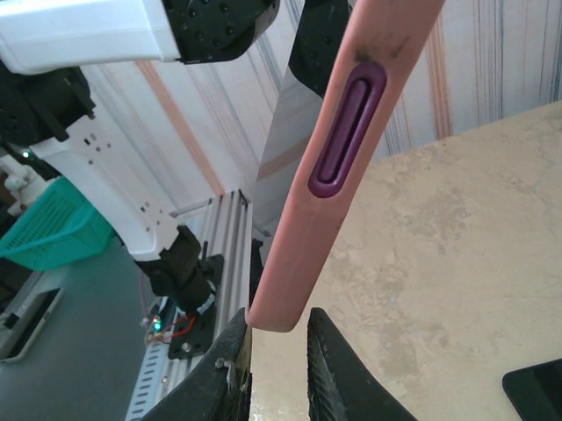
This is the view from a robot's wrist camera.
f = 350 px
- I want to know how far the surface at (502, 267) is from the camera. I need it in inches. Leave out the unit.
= 17.0
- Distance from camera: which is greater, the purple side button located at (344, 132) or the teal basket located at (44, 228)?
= teal basket
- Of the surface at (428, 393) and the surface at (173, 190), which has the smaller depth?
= surface at (428, 393)
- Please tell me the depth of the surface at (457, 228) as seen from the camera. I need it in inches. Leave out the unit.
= 19.9
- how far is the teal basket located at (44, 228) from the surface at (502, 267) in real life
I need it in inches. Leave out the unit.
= 42.0
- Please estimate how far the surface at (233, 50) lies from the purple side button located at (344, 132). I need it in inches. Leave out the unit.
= 8.6
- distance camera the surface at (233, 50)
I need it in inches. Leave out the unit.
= 9.7
